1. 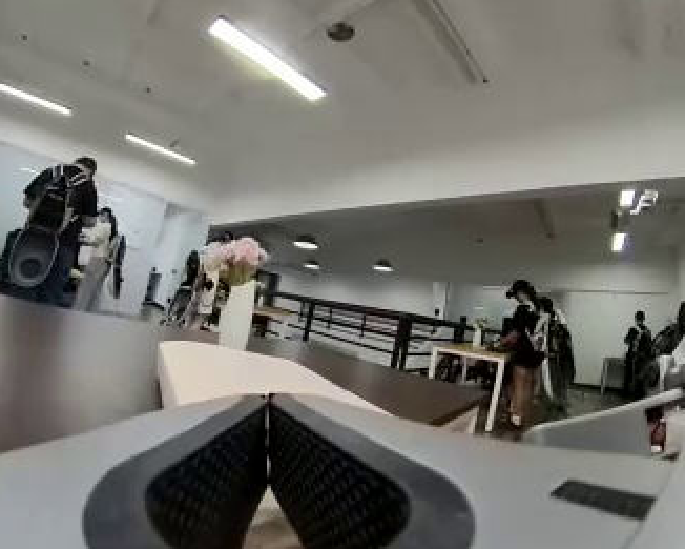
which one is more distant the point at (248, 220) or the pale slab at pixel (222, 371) Farther: the point at (248, 220)
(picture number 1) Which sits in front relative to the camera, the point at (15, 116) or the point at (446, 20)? The point at (446, 20), by the look of it.
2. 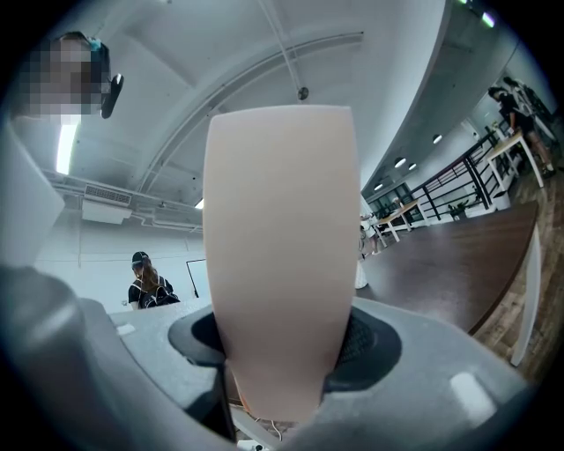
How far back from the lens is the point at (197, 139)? Roughly 2.1 m from the viewpoint.
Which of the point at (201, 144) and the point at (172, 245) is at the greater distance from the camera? I think the point at (172, 245).
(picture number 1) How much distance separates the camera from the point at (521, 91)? I'd estimate 2.8 m.
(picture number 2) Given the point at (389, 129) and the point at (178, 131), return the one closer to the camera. The point at (178, 131), I think.
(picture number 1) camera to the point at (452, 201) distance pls Around 3.3 m.
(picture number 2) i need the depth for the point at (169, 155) 1.9 m or so.
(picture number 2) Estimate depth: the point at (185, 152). It's about 2.2 m away.
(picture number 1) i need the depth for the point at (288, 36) I'd say 3.0 m.
